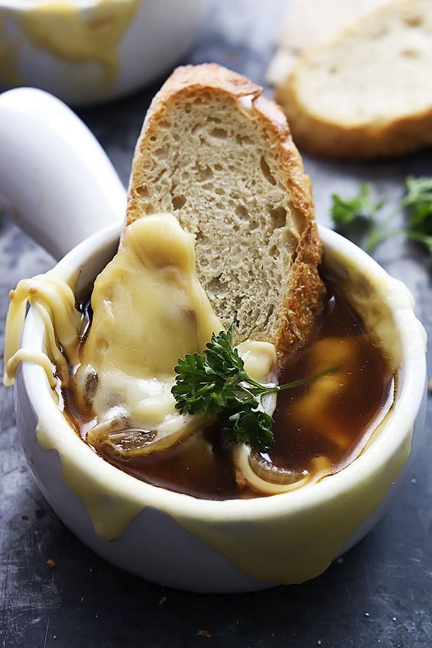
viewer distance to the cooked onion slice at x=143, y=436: 36.3 centimeters.
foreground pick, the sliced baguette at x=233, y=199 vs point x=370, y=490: Point x=370, y=490.
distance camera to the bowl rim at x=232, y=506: 33.6 centimeters.
